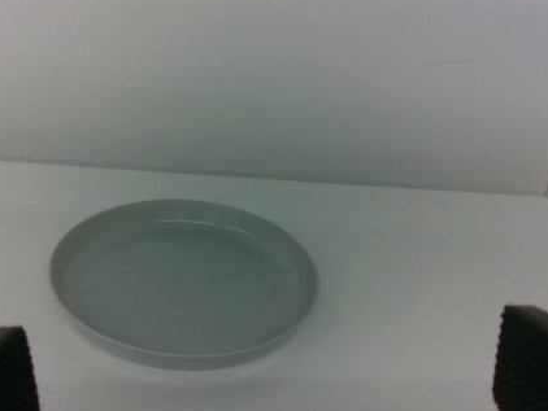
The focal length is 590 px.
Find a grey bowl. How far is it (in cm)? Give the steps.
Pixel: (183, 276)
Edge pixels: (53, 284), (316, 284)
Size in the image = 316 - 53 = 263 px
Actual size: about 18.6 cm
Depth = focal length * actual size / size in the image = 590 * 18.6 / 263 = 41.7 cm
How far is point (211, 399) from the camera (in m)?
0.338
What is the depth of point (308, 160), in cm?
65.2
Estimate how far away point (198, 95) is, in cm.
60.2
